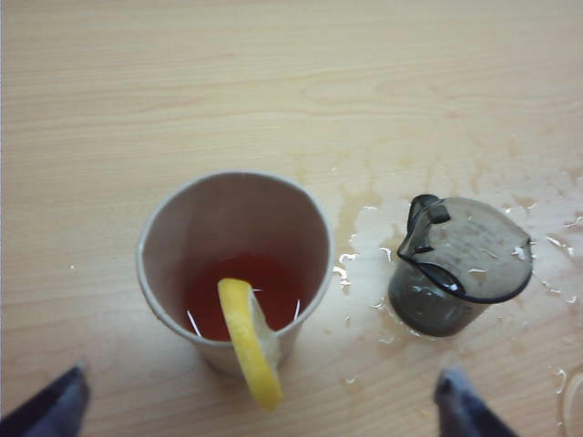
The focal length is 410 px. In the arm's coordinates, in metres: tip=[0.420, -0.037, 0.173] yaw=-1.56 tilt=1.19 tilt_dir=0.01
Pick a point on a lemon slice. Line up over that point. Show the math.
Lemon slice: at (250, 342)
Spot straight below the gripper: (264, 418)
Error right in the image ≈ -0.005 m
Error up in the image ≈ 0.017 m
Image right, in the arm's axes = (cos(yaw), sin(yaw)) = (cos(-1.56), sin(-1.56)) = (0.011, -1.000)
Image up, in the arm's axes = (-sin(yaw), cos(yaw)) = (1.000, 0.011)
Move = error right × image right + error up × image up = -0.005 × (0.011, -1.000) + 0.017 × (1.000, 0.011) = (0.017, 0.005) m
New position = tip + move = (0.420, -0.037) + (0.017, 0.005) = (0.437, -0.032) m
Distance to move = √(0.017² + 0.005²) = 0.018 m
Already lined up (within 0.02 m)? 0.018 < 0.02, so yes
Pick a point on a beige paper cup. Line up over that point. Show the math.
Beige paper cup: at (173, 228)
Spot straight below the gripper: (264, 418)
Error right in the image ≈ -0.043 m
Error up in the image ≈ 0.072 m
Image right, in the arm's axes = (cos(yaw), sin(yaw)) = (cos(-1.56), sin(-1.56)) = (0.011, -1.000)
Image up, in the arm's axes = (-sin(yaw), cos(yaw)) = (1.000, 0.011)
Move = error right × image right + error up × image up = -0.043 × (0.011, -1.000) + 0.072 × (1.000, 0.011) = (0.072, 0.044) m
New position = tip + move = (0.420, -0.037) + (0.072, 0.044) = (0.492, 0.007) m
Distance to move = √(0.072² + 0.044²) = 0.084 m
Already lined up (within 0.02 m)? 0.084 ≥ 0.02, so no
